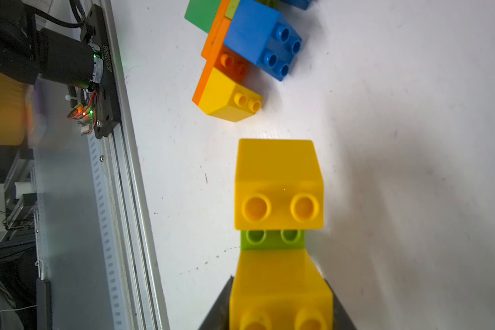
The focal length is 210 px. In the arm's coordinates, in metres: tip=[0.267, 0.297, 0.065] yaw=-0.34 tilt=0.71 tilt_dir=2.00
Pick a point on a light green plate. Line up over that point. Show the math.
Light green plate: at (272, 239)
Spot straight below the gripper: (318, 251)
Error right in the image ≈ 0.001 m
Error up in the image ≈ 0.022 m
Image right, in the arm's axes = (cos(yaw), sin(yaw)) = (cos(-0.34), sin(-0.34)) = (0.943, -0.333)
Image up, in the arm's axes = (-sin(yaw), cos(yaw)) = (0.333, 0.943)
Move = error right * image right + error up * image up = 0.001 * (0.943, -0.333) + 0.022 * (0.333, 0.943) = (0.008, 0.020) m
New position = tip + move = (0.267, 0.297) + (0.008, 0.020) = (0.275, 0.317) m
Length of the move = sqrt(0.008^2 + 0.020^2) = 0.022 m
Already lined up (within 0.02 m)? 0.022 >= 0.02, so no
